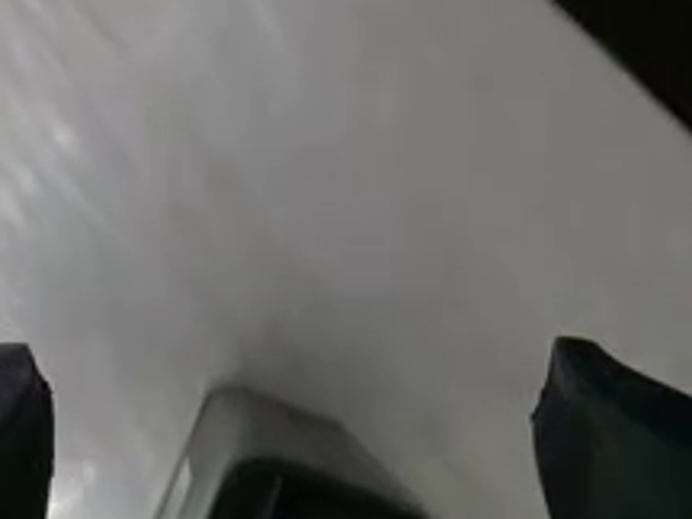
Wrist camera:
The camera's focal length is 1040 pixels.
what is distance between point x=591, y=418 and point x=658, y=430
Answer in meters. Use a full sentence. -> As the crow flies, point x=591, y=418 to point x=658, y=430 is 0.009 m.
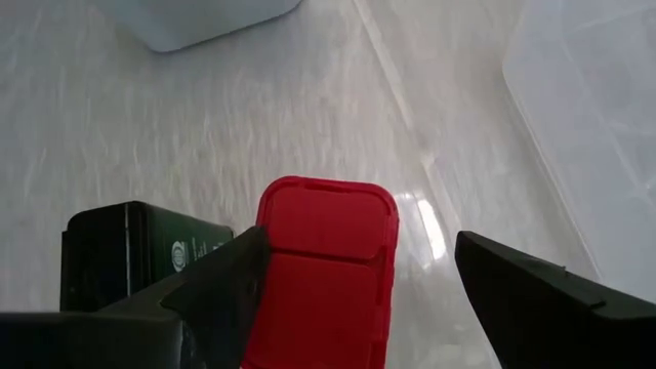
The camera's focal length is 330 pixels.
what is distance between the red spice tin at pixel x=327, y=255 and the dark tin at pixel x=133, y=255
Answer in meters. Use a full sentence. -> As the crow flies, the red spice tin at pixel x=327, y=255 to the dark tin at pixel x=133, y=255 is 0.067 m.
